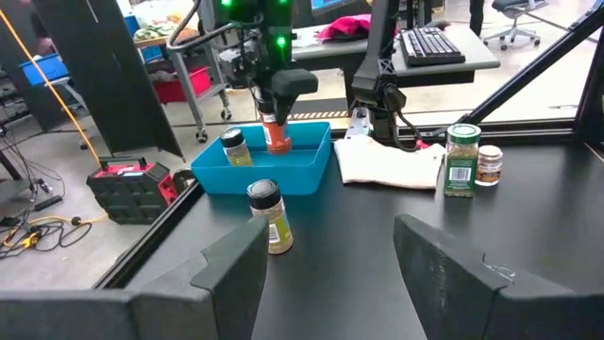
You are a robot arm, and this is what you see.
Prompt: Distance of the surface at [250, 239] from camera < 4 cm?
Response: No.

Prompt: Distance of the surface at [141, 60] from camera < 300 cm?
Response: Yes.

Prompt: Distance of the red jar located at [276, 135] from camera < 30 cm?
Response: No.

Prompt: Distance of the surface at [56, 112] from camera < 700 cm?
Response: Yes.

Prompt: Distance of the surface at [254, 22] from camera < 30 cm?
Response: No.

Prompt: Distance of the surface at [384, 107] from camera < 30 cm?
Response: No.

